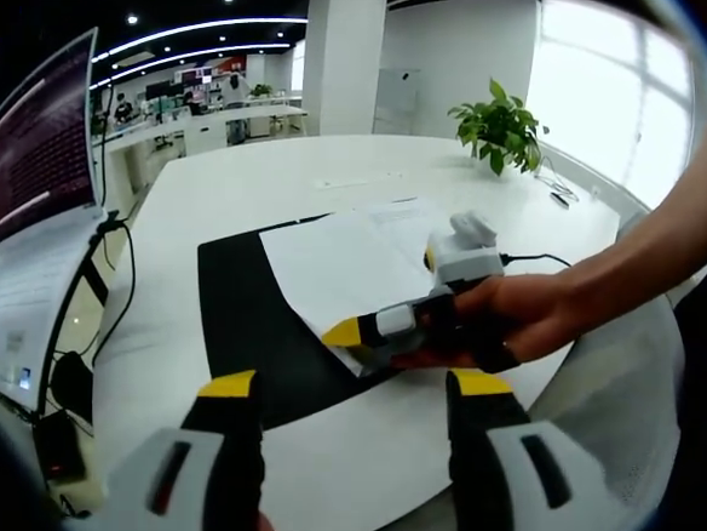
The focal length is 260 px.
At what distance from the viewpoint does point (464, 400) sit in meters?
0.079

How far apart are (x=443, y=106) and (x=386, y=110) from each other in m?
1.002

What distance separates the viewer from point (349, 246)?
1.297 ft

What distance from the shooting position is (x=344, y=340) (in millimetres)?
235

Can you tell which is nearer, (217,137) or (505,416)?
(505,416)

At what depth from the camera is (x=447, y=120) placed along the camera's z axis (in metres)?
2.522

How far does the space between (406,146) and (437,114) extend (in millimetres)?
2168

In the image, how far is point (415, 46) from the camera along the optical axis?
7.752 feet

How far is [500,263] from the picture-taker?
209 mm

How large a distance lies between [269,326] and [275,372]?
0.196ft

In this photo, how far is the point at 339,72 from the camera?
2236 mm

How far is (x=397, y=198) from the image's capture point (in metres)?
0.568

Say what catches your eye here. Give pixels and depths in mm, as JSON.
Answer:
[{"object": "page", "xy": [345, 266], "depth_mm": 360}]

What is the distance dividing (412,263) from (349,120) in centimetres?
292.2

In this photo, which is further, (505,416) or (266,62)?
(266,62)

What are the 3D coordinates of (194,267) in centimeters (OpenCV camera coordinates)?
(-24.3, 0.4, 33.5)

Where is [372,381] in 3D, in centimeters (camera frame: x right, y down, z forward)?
(1.9, 11.5, 23.5)
